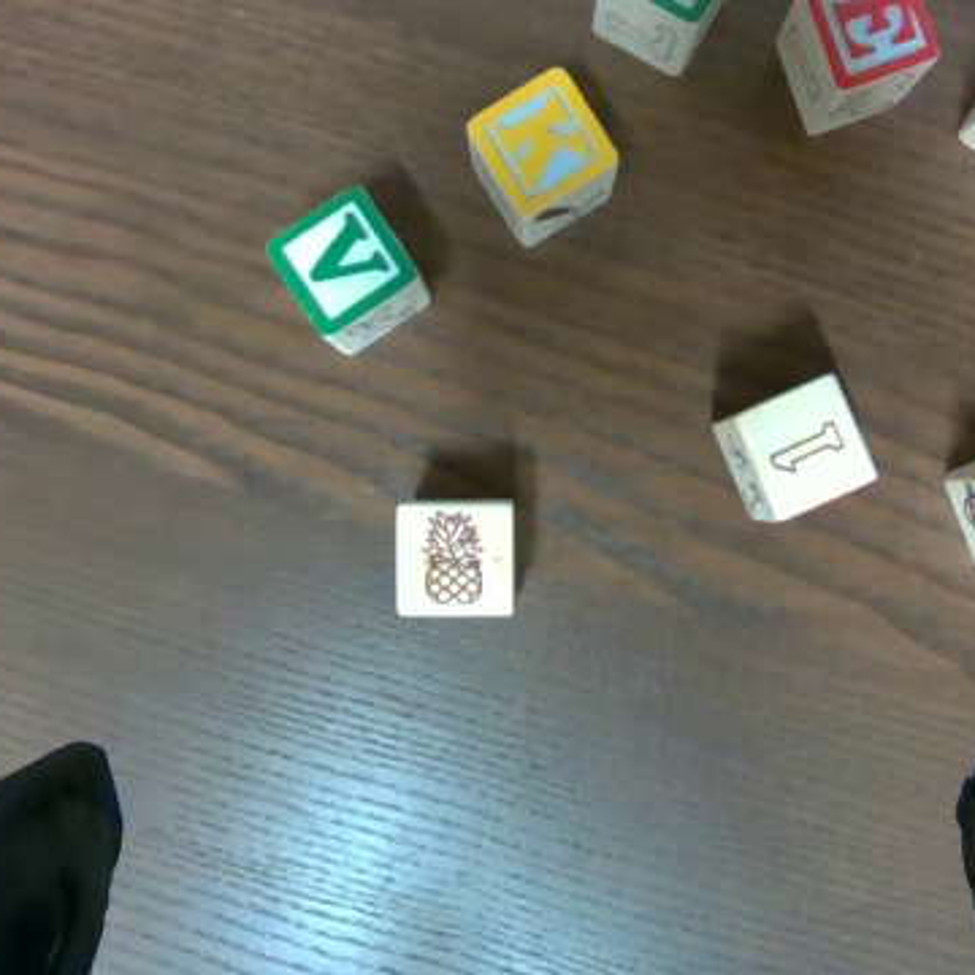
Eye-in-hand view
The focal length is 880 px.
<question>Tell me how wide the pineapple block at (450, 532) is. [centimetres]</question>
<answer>3.0 cm</answer>
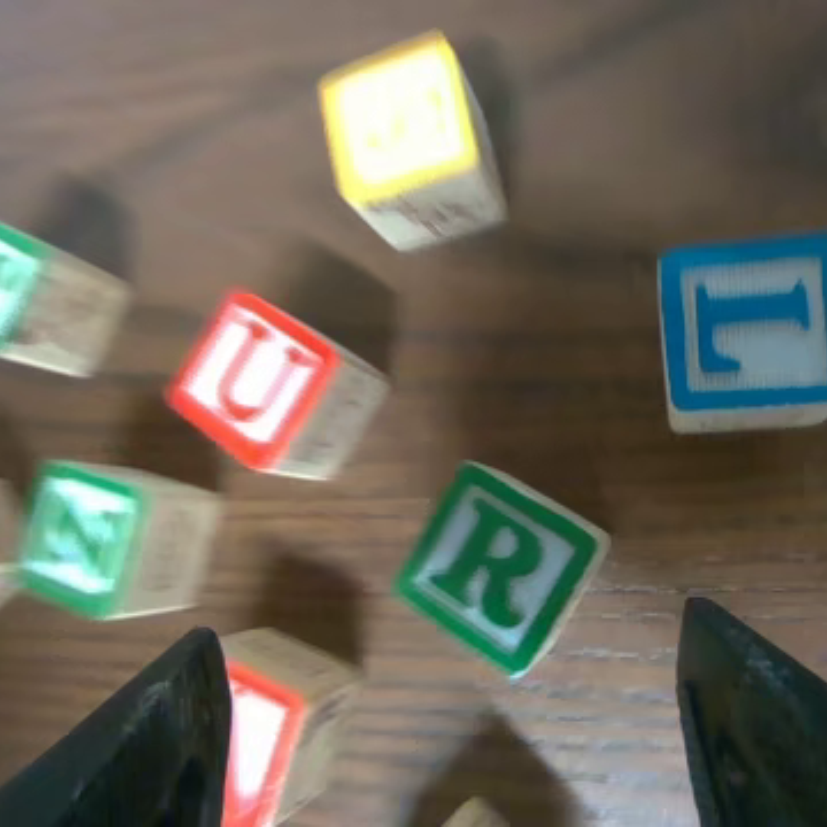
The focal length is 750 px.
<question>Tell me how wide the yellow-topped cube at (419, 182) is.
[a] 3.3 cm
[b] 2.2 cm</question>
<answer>a</answer>
